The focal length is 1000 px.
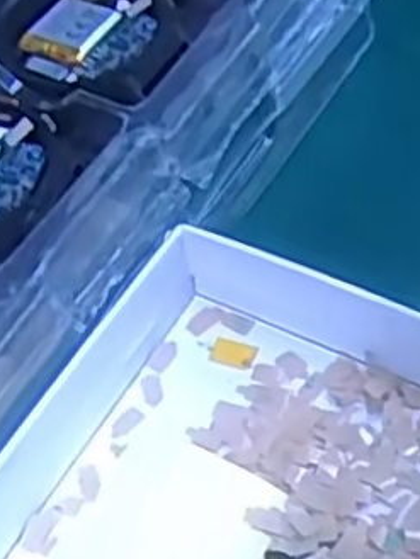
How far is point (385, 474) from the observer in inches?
9.30

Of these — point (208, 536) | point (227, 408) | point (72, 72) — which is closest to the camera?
point (208, 536)

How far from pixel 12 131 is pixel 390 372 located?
0.116 metres

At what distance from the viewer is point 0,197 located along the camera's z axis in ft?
0.843

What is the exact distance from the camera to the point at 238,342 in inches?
10.40

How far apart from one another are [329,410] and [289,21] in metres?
0.112

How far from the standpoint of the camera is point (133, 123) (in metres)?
0.255

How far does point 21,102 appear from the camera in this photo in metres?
0.277

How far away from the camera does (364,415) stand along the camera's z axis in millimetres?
246

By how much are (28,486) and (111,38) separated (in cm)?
12.6

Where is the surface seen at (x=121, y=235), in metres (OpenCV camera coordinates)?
(-0.022, -0.011, 0.254)

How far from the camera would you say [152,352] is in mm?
263

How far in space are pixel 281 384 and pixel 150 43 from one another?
0.101 m

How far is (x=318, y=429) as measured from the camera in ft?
0.799

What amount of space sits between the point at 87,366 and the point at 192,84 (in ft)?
0.254

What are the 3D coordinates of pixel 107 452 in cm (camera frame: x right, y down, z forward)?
(-2.5, 4.3, 24.7)

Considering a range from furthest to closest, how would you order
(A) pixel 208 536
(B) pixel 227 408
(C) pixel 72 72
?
(C) pixel 72 72, (B) pixel 227 408, (A) pixel 208 536

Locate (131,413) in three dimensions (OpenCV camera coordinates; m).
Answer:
(-0.020, 0.034, 0.254)

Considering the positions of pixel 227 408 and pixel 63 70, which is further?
pixel 63 70

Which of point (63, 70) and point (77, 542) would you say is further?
point (63, 70)

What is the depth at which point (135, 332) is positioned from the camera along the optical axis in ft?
0.874

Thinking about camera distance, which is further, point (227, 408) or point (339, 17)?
point (339, 17)

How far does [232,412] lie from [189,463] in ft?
0.063
